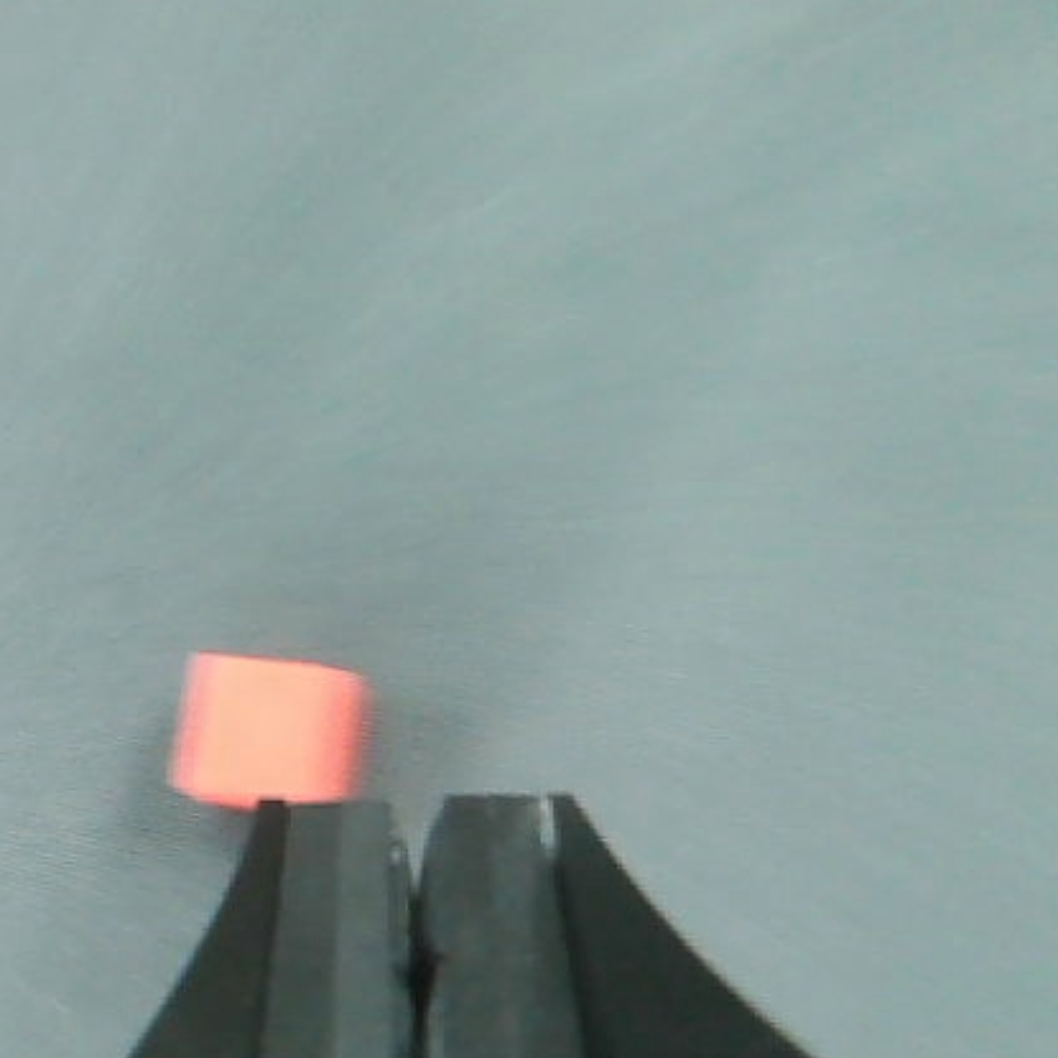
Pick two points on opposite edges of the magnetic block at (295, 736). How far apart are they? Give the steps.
Real span ~ 4.9 cm
Edges: (180, 725), (360, 743)
Apparent span = sqrt((360 - 180)**2 + (743 - 725)**2) = 181 px
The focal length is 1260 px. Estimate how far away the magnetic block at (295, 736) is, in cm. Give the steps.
Depth = focal length * real span / apparent span = 1260 * 4.9 / 181 = 34.1 cm
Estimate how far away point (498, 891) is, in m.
0.11
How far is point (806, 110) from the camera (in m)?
0.41
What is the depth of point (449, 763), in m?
0.35
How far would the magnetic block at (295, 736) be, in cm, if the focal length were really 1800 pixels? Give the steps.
Depth = focal length * real span / apparent span = 1800 * 4.9 / 181 = 48.7 cm
